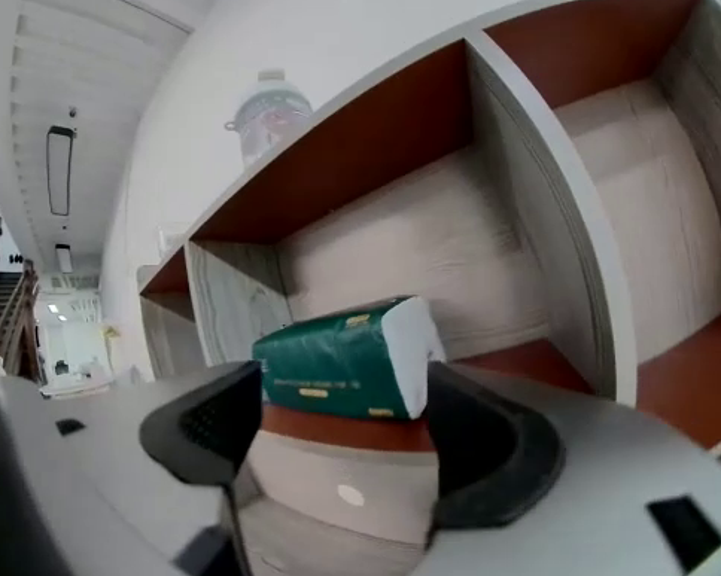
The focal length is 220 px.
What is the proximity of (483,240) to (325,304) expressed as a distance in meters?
0.192

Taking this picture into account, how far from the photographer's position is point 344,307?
27.0 centimetres

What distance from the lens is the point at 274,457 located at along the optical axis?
1.230ft

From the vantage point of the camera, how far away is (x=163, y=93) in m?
0.667

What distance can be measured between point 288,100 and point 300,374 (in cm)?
26.1

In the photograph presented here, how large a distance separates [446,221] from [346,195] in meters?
0.107

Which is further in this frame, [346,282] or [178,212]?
[178,212]

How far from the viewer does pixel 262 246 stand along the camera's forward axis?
0.958 ft

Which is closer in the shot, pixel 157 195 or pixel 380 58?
pixel 380 58

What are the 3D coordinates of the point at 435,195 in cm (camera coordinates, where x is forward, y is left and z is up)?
(20.7, -7.6, 8.9)

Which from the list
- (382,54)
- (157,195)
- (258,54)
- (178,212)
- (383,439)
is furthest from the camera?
(157,195)

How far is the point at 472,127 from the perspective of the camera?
6.01 inches

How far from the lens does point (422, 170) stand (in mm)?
207

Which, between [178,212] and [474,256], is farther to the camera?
[178,212]

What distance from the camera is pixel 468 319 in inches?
8.21

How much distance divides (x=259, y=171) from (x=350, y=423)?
0.199 meters

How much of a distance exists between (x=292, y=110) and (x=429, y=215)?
17.4 cm

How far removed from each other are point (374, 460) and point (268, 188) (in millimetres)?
214

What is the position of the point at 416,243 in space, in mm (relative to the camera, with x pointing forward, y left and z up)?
(223, -57, 44)

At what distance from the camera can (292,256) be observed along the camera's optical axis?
11.75 inches

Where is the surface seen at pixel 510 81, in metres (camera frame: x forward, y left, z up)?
(0.065, -0.069, 0.087)

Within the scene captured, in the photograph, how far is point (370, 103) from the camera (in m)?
0.109

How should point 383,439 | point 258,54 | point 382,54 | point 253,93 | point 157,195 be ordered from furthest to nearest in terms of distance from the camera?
point 157,195, point 258,54, point 382,54, point 253,93, point 383,439
